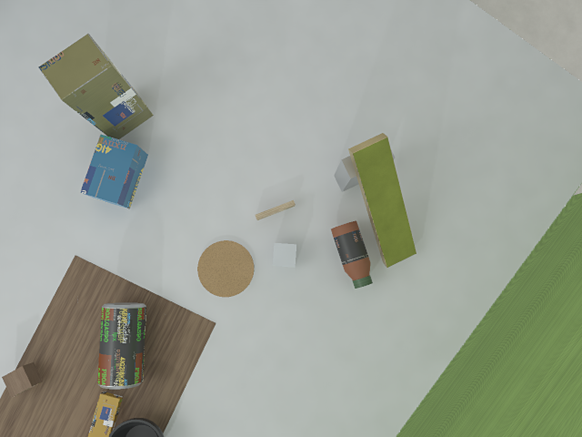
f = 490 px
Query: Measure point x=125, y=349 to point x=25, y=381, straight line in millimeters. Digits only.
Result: 170
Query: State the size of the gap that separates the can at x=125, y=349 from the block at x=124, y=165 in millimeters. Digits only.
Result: 153
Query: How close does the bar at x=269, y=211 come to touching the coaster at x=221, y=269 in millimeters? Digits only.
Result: 48
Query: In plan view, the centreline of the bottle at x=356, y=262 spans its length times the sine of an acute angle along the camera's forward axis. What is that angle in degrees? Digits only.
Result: 72
